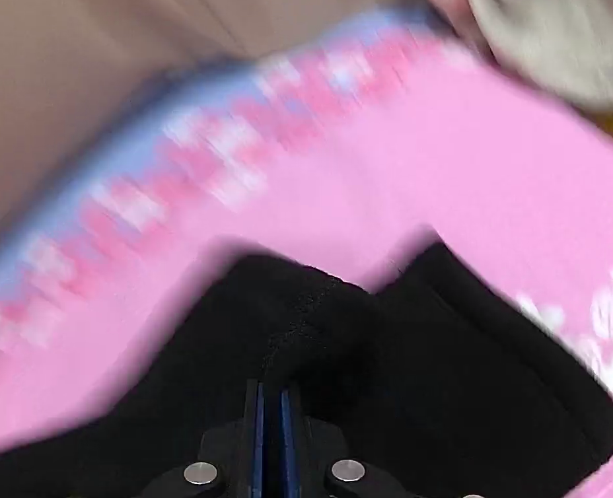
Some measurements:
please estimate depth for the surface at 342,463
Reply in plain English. From the lens, the surface at 342,463 is about 7.6 cm away.
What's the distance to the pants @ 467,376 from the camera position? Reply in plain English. The pants @ 467,376 sits 13.5 cm from the camera.
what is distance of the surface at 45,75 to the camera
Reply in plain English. The estimated depth of the surface at 45,75 from the camera is 27.4 cm.
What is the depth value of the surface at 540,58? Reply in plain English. From the lens, the surface at 540,58 is about 20.7 cm away.
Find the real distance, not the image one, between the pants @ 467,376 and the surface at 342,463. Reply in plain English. The distance of the pants @ 467,376 from the surface at 342,463 is about 7.8 cm.
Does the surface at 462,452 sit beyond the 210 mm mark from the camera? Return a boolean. false
